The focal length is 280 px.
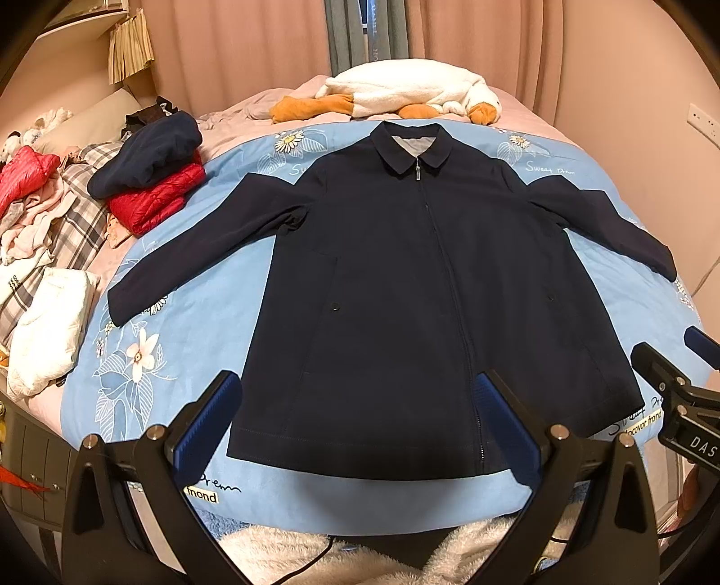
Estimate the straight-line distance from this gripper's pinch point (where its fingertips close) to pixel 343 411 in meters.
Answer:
0.162

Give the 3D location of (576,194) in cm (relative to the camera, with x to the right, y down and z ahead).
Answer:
(48.4, -22.9, 44.7)

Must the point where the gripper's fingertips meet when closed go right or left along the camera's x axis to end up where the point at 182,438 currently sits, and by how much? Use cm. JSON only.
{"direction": "left", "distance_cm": 5.4}

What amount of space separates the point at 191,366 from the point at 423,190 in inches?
19.08

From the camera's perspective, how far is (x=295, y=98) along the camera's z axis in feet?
2.288

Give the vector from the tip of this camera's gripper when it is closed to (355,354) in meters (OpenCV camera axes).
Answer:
(-0.005, 0.031, 0.184)

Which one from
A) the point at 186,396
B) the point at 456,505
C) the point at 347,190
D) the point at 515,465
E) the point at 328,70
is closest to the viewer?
the point at 515,465

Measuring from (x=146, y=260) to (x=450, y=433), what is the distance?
560 mm

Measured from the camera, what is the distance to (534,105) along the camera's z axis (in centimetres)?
109.2

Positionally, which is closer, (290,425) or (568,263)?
(290,425)

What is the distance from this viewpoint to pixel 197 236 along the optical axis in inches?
17.09

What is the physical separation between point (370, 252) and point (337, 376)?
18.8 centimetres

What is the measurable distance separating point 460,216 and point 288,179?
371 mm

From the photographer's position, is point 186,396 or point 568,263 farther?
point 568,263

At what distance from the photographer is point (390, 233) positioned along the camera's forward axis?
425 mm

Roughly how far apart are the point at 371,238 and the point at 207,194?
17.66 inches

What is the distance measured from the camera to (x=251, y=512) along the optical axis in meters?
0.197

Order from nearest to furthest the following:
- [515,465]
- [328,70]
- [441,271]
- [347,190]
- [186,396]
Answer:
[515,465], [186,396], [441,271], [347,190], [328,70]

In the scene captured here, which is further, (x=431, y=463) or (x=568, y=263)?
(x=568, y=263)

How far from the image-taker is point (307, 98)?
0.686m

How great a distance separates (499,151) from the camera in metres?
0.539

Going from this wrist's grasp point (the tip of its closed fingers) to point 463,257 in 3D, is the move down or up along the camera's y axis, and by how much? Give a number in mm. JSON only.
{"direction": "up", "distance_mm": 95}

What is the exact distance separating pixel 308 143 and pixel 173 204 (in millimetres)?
353

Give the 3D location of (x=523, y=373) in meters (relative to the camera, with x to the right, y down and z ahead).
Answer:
(0.207, 0.097, 0.299)

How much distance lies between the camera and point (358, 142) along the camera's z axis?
52.6 cm

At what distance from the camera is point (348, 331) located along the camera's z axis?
1.087 ft

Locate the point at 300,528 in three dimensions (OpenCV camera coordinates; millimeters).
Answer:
(-57, 223, 192)
